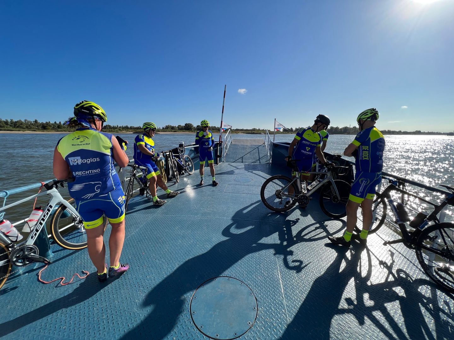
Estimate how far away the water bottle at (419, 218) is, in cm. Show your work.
Endpoints: (426, 213), (413, 228)
Physical size ≈ 22.1 cm
Size in pixels = √((426 − 413)² + (228 − 213)²) = 20 px
Focal length ≈ 180 px
Depth = focal length × physical size ÷ size in pixels = 180 × 22.1 ÷ 20 = 198.9 cm
